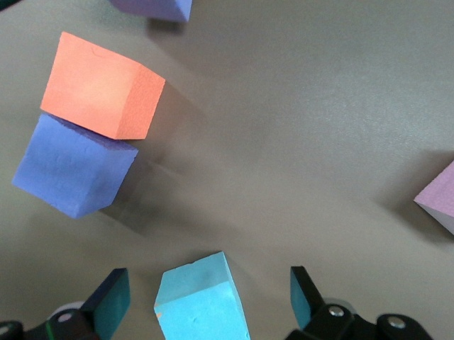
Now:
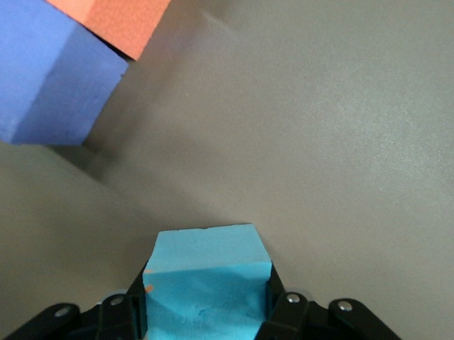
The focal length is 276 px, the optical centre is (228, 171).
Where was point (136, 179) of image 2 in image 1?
[150, 225]
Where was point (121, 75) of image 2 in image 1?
[134, 157]
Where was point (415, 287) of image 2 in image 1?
[348, 283]
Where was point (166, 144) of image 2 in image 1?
[167, 200]
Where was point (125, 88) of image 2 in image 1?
[137, 166]
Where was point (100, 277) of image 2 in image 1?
[132, 292]
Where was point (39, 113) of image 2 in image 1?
[89, 198]
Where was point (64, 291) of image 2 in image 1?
hidden
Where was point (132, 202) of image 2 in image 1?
[149, 240]
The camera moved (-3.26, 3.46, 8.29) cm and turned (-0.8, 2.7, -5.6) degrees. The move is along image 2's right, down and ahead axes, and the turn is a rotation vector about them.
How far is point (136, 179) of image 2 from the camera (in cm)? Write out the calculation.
Match in image 1: (150, 225)
Lens distortion: small
Without the rotation = (150, 225) rotated by (0.8, -2.7, 5.6) degrees = (131, 213)
Parallax in y = 213 - 179 = 34 px
Pixels from centre = 213 - 171 = 42 px
Depth = (focal length * move down - pixels from centre * move ahead) / parallax = (276 * 3.46 - 42 * 8.29) / 34 = (954.96 - 348.18) / 34 = 606.78 / 34 = 17.8 cm
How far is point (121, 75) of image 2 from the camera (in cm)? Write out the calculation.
Match in image 1: (134, 157)
Lens distortion: small
Without the rotation = (134, 157) rotated by (0.8, -2.7, 5.6) degrees = (121, 143)
Parallax in y = 143 - 75 = 68 px
Pixels from centre = 143 - 171 = -28 px
Depth = (focal length * move down - pixels from centre * move ahead) / parallax = (276 * 3.46 - (-28) * 8.29) / 68 = (954.96 - (-232.12)) / 68 = 1187.08 / 68 = 17.5 cm
